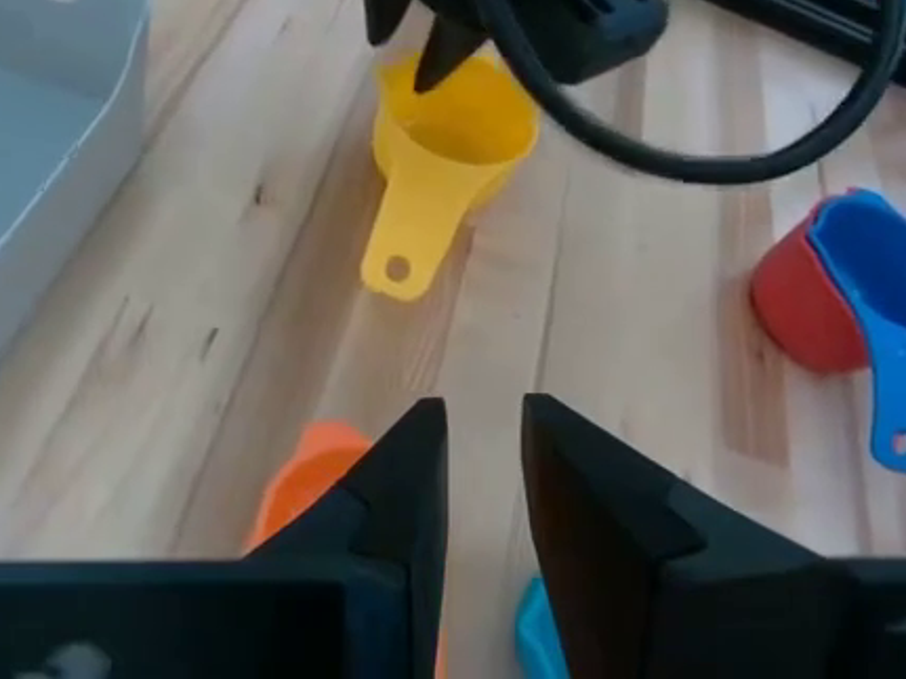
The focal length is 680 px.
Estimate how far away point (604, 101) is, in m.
0.42
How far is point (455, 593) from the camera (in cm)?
25.0
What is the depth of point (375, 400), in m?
0.28
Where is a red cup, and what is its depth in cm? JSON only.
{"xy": [804, 312], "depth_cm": 33.5}
